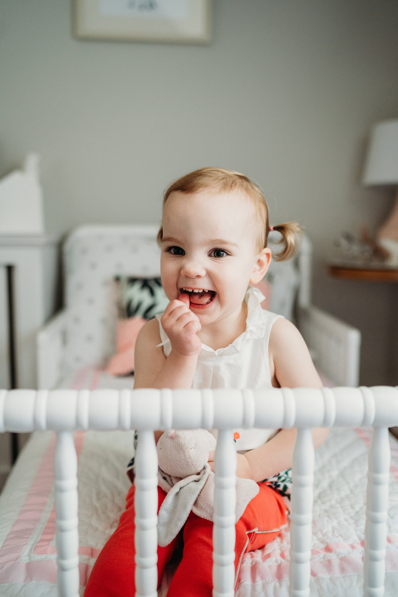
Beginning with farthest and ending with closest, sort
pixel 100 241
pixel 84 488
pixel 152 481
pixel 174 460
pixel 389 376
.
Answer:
pixel 389 376 → pixel 100 241 → pixel 84 488 → pixel 174 460 → pixel 152 481

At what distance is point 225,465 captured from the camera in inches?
17.8

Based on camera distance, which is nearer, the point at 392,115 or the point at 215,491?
the point at 215,491

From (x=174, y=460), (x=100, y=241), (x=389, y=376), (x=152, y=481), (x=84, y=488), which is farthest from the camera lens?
(x=389, y=376)

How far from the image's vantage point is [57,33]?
1.83 m

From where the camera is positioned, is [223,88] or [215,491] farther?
[223,88]

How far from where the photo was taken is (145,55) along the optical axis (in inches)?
73.7

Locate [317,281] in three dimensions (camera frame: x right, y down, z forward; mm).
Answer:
(538, -77, 2076)

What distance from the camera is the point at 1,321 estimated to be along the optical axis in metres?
1.52

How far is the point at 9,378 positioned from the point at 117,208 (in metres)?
0.83

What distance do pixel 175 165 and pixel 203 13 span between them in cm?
60

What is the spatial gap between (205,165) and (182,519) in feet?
5.30

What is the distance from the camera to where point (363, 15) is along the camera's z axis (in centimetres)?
191

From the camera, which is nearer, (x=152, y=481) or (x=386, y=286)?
(x=152, y=481)

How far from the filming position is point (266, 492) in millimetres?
762

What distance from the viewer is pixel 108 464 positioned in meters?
0.99

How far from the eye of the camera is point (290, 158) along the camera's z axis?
77.7 inches

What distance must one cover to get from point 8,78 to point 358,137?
1.47 meters

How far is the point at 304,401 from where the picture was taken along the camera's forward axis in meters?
0.45

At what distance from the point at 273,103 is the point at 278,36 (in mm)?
260

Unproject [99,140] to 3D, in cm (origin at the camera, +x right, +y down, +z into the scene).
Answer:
(-42, -66, 191)

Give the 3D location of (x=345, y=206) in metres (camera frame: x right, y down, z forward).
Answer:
(0.64, -0.41, 2.01)

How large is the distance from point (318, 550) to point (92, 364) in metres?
1.14
